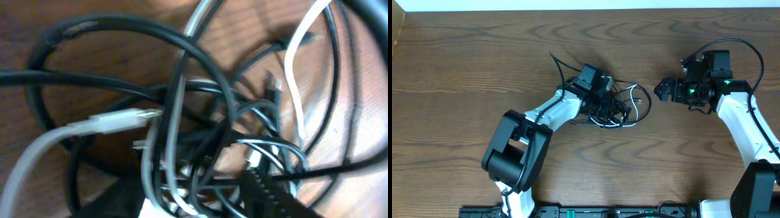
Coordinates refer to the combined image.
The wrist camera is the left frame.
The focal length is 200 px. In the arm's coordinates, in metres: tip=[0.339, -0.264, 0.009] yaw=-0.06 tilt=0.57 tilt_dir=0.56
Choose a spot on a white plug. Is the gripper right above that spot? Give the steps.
White plug: at (118, 121)
Going straight down, the gripper lands at: (191, 176)
Gap right in the picture ~ -0.032 m
Gap up in the picture ~ 0.029 m
Picture right, in the arm's axes = (cos(yaw), sin(yaw)) = (cos(-0.06), sin(-0.06)) = (0.998, -0.060)
Picture up, in the arm's axes = (-sin(yaw), cos(yaw)) = (0.060, 0.998)
Move = gap right * picture right + gap up * picture up = -0.032 * (0.998, -0.060) + 0.029 * (0.060, 0.998) = (-0.030, 0.031) m
New position = tip + move = (0.339, -0.264) + (-0.030, 0.031) = (0.309, -0.233) m
Distance to move = sqrt((-0.030)**2 + 0.031**2) = 0.043 m
Lined up (within 0.02 m)? 0.043 >= 0.02, so no
